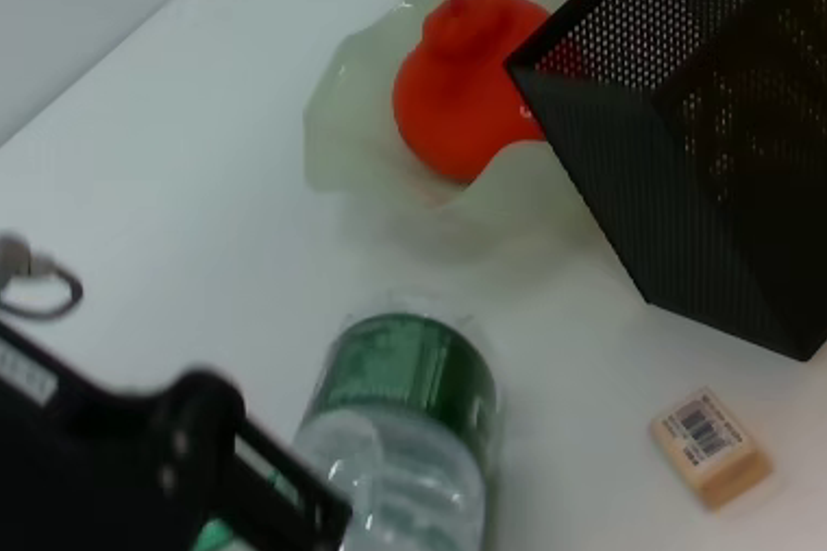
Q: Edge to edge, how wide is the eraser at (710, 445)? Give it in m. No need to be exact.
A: 0.02 m
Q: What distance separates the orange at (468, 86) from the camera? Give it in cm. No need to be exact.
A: 57 cm
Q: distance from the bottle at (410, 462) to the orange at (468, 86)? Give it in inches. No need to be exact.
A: 9 in
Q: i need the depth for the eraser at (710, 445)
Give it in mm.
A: 384 mm
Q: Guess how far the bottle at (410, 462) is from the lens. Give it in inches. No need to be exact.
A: 15 in
